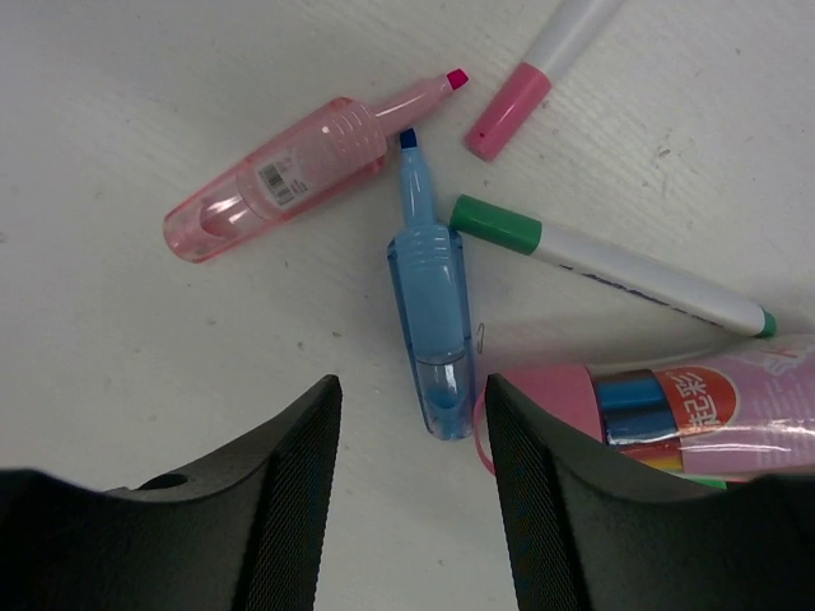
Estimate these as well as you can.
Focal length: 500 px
[request] Reading the photo row by row from the bottom, which of the blue highlighter located at 425,255 or the pink highlighter located at 335,147 would you reach first?
[reply] the blue highlighter
[request] If this photo were mirrored horizontally, would the pink highlighter located at 335,147 appear to the right or left of the pink cap located at 525,89?
[reply] right
[request] Would a hand coming straight in from the right edge of the frame pass the pink highlighter located at 335,147's horizontal position before reaching the pink cap located at 525,89's?
[reply] no
[request] Shooting from very close at one fixed distance, which of the pink cap located at 525,89 or the blue highlighter located at 425,255 would need more photos stitched together to cover all of it?
[reply] the blue highlighter
[request] If you scatter-plot the objects' pixel coordinates on matplotlib's default y-up axes without inverting them, which of the pink highlighter located at 335,147 or the blue highlighter located at 425,255 is plotted lower?
[reply] the pink highlighter
